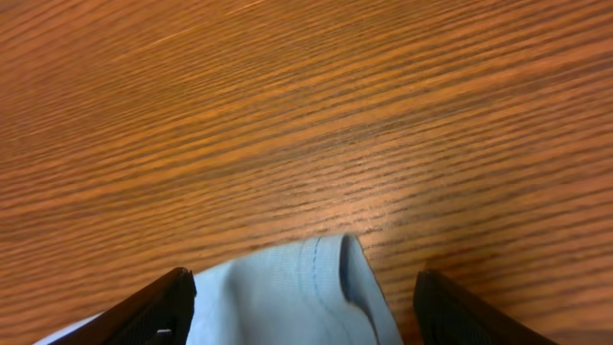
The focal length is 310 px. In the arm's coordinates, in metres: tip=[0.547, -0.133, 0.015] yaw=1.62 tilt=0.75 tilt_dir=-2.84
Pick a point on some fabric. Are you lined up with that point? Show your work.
Fabric: at (294, 293)
Going straight down, the gripper lands at: (315, 282)
Gap right in the image ≈ -0.008 m
Gap up in the image ≈ -0.005 m
Image right, in the arm's axes = (cos(yaw), sin(yaw)) = (cos(1.62), sin(1.62)) = (-0.049, 0.999)
Image up, in the arm's axes = (-sin(yaw), cos(yaw)) = (-0.999, -0.049)
Move = gap right * image right + gap up * image up = -0.008 * (-0.049, 0.999) + (-0.005) * (-0.999, -0.049) = (0.005, -0.008) m
Target = tip + move = (0.547, -0.133) + (0.005, -0.008) = (0.552, -0.141) m
Distance to move = sqrt(0.005^2 + (-0.008)^2) = 0.009 m
Lined up (within 0.02 m)? 0.009 < 0.02, so yes
